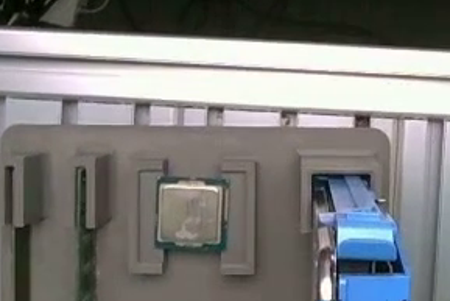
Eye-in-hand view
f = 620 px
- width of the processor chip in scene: 1.3 in
